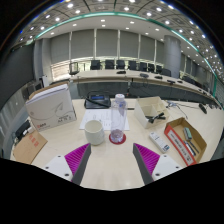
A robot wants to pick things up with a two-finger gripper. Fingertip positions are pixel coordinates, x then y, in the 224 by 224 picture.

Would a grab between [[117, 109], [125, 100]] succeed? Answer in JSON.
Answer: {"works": true}

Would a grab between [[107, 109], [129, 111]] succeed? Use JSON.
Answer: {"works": false, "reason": "misses"}

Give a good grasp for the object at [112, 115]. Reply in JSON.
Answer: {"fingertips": [[110, 102], [129, 104]]}

